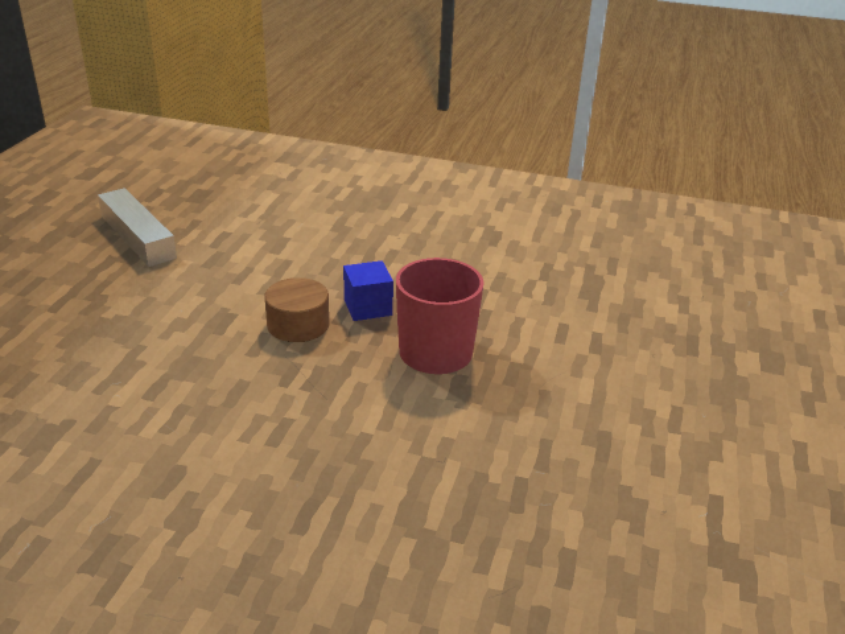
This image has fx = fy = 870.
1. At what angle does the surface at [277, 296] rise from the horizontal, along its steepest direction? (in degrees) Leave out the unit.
0
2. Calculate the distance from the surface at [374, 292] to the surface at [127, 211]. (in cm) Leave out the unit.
24.7
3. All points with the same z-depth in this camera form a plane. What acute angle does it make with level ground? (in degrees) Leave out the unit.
56
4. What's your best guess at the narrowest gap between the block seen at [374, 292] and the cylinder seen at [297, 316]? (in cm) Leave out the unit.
1.8
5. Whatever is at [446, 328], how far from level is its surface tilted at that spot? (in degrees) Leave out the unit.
87
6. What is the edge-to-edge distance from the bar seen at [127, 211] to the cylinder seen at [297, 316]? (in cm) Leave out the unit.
12.1
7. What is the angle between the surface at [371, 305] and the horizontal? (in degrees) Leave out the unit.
90
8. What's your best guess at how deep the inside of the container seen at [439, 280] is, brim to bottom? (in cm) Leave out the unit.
5.9
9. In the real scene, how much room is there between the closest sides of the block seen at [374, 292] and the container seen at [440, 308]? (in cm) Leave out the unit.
2.7
